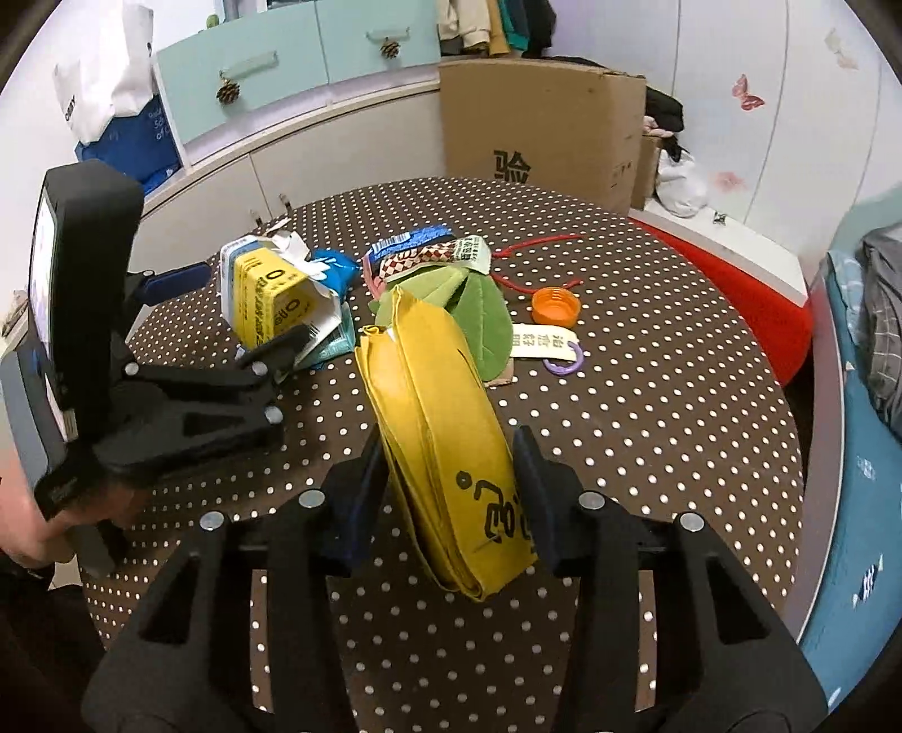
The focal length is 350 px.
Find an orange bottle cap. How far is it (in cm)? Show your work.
Position in the image: (556, 306)
Edges: (531, 303), (579, 310)
Size in pixels = sqrt((579 - 531)**2 + (310 - 303)**2) = 49 px
Actual size ~ 3.0 cm
Depth = focal length * actual size / size in pixels = 350 * 3.0 / 49 = 21.4 cm
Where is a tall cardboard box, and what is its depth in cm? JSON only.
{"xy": [556, 126], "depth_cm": 59.9}
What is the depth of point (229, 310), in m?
0.192
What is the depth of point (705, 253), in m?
0.834
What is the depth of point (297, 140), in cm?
56.5
